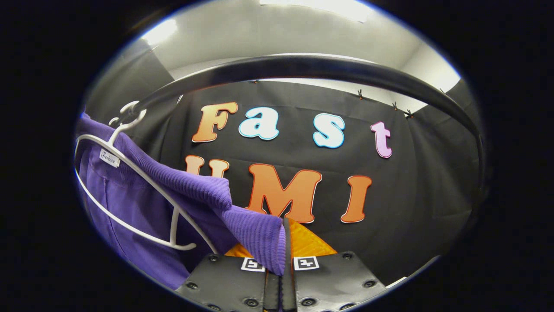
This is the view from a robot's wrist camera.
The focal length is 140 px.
Question: Which of these is closer to the viewer: point column 339, row 216 or point column 339, row 91?
Answer: Point column 339, row 216.

Question: Which of these is closer to the viewer: point column 333, row 178 or point column 329, row 130?
Answer: Point column 333, row 178.

Question: Which of these is closer to the viewer: point column 236, row 191 or point column 310, row 124?
Answer: Point column 236, row 191.

Question: How far away does point column 311, row 163 sit from the point where this was shot? No need to be exact. Spell it out.
Answer: Seventy-five centimetres.

Question: Point column 310, row 124 to point column 339, row 216, how far? No need to be exact. Spell it out.
Answer: Sixty-six centimetres.

Question: Tell me the distance between point column 236, row 191 and point column 311, row 163. No need to be exact. Spell it out.
Answer: Forty-four centimetres.

